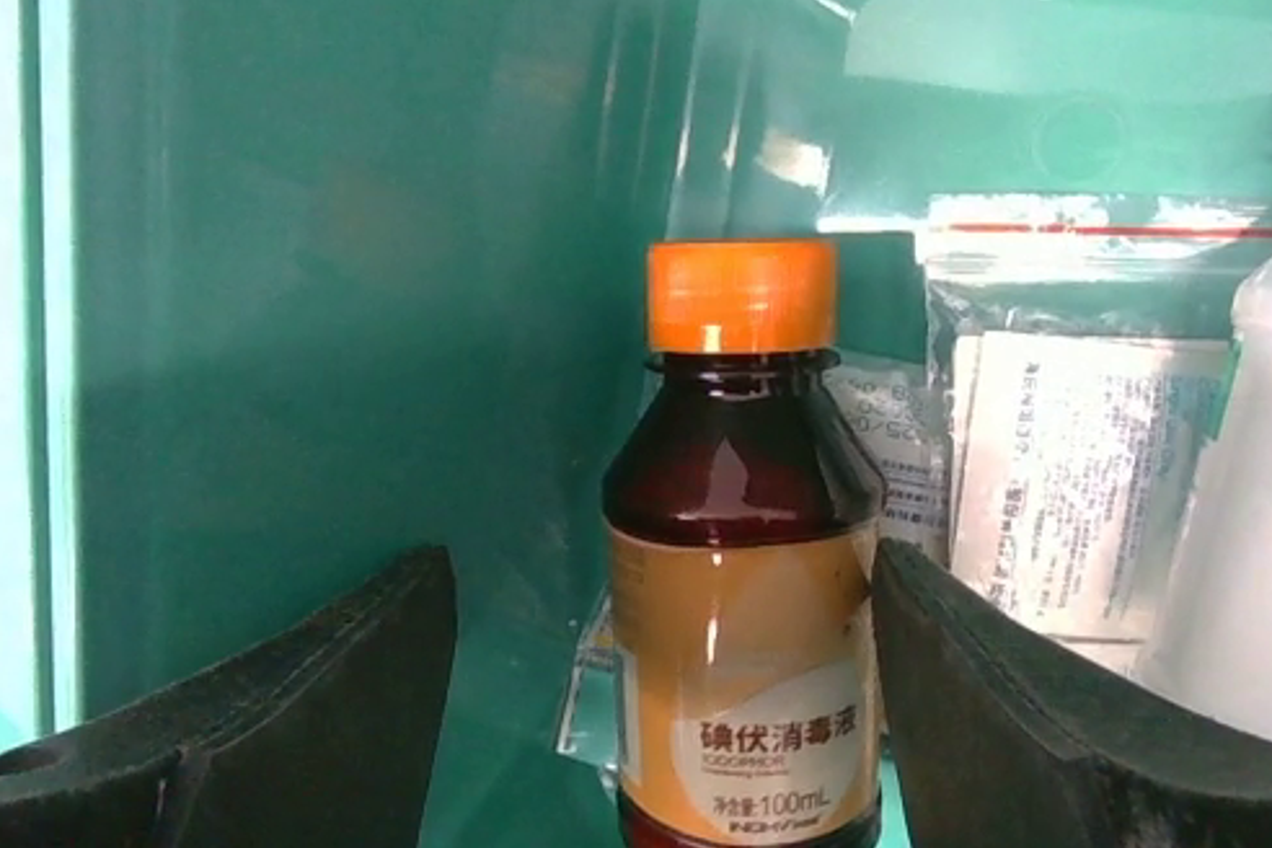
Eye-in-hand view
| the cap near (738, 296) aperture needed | 16 mm |
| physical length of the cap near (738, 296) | 27 mm |
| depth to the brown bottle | 144 mm |
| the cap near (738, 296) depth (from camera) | 144 mm |
